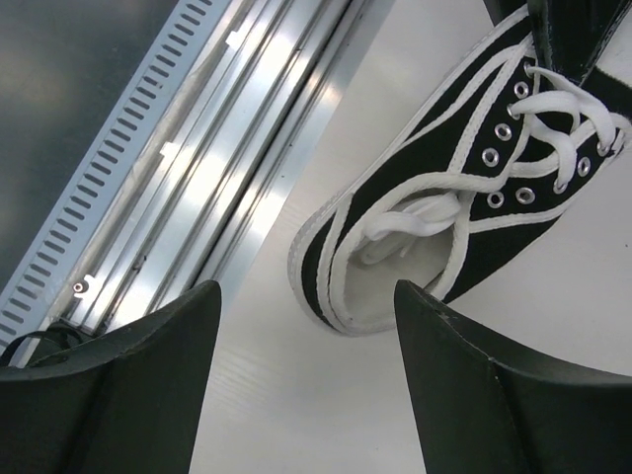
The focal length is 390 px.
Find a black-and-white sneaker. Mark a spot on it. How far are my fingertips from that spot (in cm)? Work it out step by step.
Where the fingertips would meet: pixel (306, 292), depth ≈ 14.9 cm
Black-and-white sneaker: pixel (504, 147), depth ≈ 17.5 cm
Ahead = object depth - fingertip depth = 17.5 - 14.9 = 2.6 cm
Right of the fingertips ≈ 8.9 cm
Down from the fingertips ≈ -6.2 cm
Distance = sqrt(ahead^2 + right^2 + down^2) = sqrt(2.6^2 + 8.9^2 + (-6.2)^2) = 11.2 cm
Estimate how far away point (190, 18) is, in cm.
34.4
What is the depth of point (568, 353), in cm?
36.1
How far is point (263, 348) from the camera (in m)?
0.335
